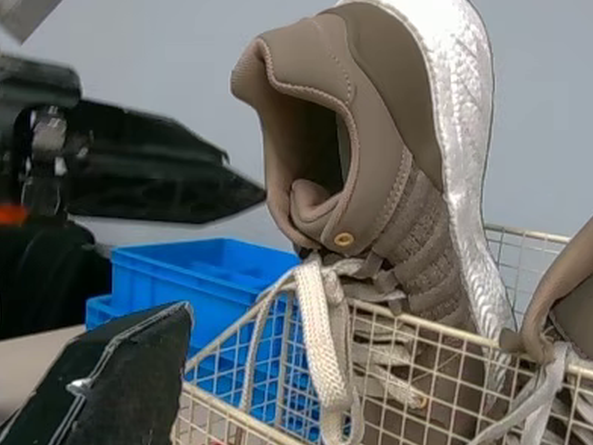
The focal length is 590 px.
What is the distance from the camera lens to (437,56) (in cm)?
22.0

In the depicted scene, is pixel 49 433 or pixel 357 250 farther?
pixel 357 250

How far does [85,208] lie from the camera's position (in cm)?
22.1

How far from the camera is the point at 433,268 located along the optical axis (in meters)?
0.228

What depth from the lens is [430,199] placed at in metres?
0.224

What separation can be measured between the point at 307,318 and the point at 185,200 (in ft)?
0.224

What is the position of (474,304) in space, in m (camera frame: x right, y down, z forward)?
(0.070, 0.033, 0.227)

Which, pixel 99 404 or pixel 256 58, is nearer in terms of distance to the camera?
pixel 99 404

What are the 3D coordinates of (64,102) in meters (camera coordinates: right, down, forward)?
(-0.080, -0.041, 0.216)

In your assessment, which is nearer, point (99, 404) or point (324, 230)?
point (99, 404)

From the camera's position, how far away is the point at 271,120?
0.237 meters

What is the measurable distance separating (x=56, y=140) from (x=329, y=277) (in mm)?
105

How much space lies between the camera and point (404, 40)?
21.9 centimetres

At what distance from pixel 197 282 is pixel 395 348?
475 millimetres

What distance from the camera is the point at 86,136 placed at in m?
0.217

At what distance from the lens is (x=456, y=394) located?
21.3cm

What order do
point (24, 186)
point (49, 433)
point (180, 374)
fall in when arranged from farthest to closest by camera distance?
point (24, 186) > point (180, 374) > point (49, 433)

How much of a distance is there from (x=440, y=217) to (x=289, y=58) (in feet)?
0.267

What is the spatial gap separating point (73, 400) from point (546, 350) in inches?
6.07

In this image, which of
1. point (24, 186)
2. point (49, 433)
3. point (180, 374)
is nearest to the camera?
point (49, 433)

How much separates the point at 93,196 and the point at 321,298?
0.293ft

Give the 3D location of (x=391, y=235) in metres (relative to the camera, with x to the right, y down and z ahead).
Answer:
(0.036, 0.005, 0.222)

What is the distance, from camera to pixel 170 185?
227 mm
